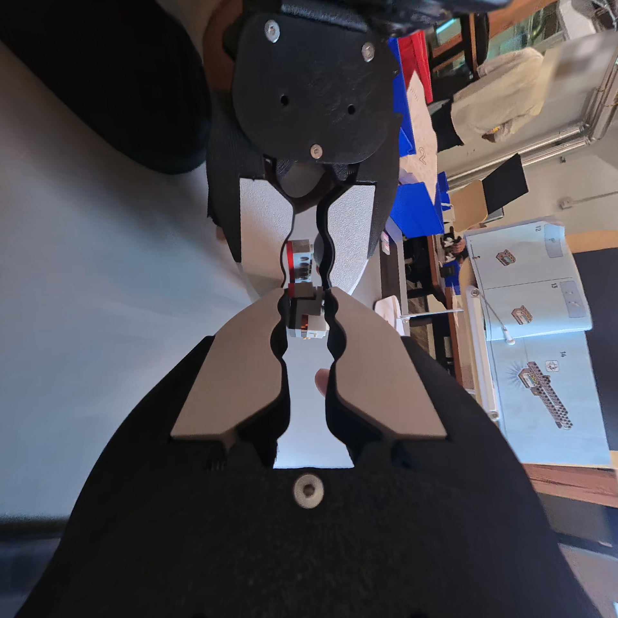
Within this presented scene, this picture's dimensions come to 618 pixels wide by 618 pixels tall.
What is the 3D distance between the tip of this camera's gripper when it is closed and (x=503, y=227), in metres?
0.446

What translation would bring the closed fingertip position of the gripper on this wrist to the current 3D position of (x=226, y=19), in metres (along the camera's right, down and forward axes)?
(-0.038, -0.124, -0.025)

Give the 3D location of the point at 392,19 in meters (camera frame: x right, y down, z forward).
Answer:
(0.019, -0.066, 0.059)

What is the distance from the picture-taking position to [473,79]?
2543 millimetres

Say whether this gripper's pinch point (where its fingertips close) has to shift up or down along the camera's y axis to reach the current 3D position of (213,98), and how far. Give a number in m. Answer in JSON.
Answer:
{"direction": "up", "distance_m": 0.077}

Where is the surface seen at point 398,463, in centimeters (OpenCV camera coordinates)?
(2.2, 3.8, 6.3)

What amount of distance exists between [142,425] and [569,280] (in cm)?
53.0

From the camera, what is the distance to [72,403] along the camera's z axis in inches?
4.96

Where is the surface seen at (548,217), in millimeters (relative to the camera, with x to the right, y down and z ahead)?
(367, -140, 397)

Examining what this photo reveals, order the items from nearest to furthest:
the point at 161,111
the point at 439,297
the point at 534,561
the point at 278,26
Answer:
the point at 534,561
the point at 278,26
the point at 161,111
the point at 439,297

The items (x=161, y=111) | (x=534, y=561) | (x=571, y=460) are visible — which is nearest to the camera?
(x=534, y=561)

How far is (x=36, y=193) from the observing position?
12.5cm

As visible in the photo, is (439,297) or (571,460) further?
(439,297)

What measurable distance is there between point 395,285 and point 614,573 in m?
4.596

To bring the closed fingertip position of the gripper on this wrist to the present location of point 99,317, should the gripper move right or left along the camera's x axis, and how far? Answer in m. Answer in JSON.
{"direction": "left", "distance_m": 0.112}

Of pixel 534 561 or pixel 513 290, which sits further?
pixel 513 290

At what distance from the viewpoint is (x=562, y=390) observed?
1.247 feet

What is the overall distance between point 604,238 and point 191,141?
1.835 ft

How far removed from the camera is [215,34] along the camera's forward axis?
122mm

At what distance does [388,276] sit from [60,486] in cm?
56.5

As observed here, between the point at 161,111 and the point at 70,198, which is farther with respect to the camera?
the point at 161,111

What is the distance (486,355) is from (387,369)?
412mm

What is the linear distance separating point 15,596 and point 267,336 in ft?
0.447

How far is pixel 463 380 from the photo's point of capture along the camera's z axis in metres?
1.590

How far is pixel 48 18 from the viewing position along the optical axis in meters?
0.124

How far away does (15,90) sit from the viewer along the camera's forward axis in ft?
0.407

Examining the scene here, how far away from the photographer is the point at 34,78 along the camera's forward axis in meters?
0.131
